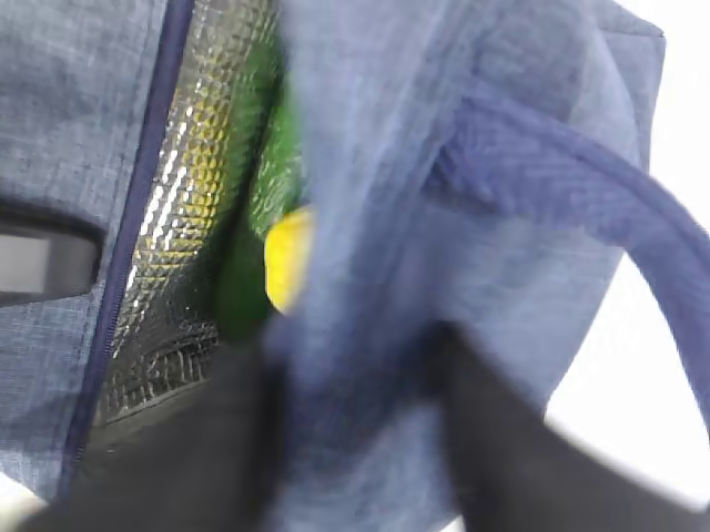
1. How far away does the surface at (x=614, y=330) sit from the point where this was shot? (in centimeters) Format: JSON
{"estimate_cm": 23.6}
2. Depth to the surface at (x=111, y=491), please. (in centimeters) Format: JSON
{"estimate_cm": 6.5}
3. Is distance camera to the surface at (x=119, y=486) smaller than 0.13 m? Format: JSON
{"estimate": true}
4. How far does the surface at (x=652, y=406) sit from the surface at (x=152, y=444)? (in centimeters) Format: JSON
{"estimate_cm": 21.9}
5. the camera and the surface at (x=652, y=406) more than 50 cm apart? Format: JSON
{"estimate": false}
